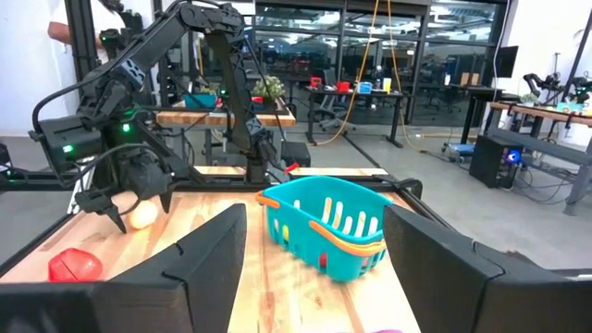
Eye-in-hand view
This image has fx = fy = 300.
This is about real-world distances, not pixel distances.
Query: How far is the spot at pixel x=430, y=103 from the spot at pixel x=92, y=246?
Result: 5.34 metres
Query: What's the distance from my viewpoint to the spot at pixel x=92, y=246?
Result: 0.50 metres
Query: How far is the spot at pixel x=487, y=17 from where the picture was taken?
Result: 4.61 metres
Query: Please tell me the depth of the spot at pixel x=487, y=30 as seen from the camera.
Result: 4.67 metres
